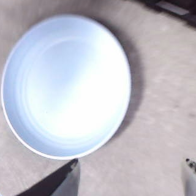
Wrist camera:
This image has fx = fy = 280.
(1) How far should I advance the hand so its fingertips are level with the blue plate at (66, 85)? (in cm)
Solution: 27.9 cm
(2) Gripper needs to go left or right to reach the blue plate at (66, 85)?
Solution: left
